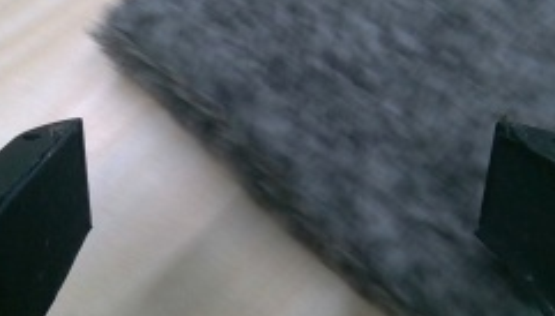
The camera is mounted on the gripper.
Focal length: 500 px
How far off is the cloth at <422, 42> from whoever took this picture?
Answer: About 13.0 cm
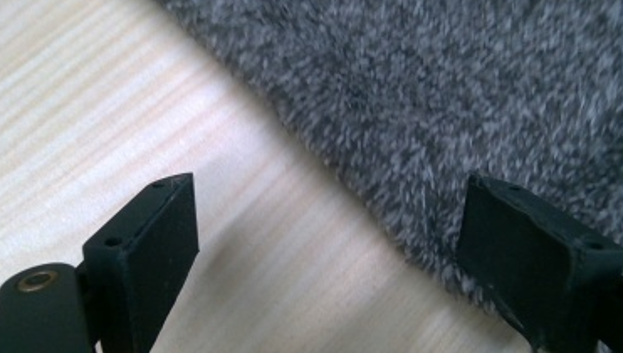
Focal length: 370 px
How far off is the point at <595, 64> from whoever took this picture?
Answer: About 12.6 cm
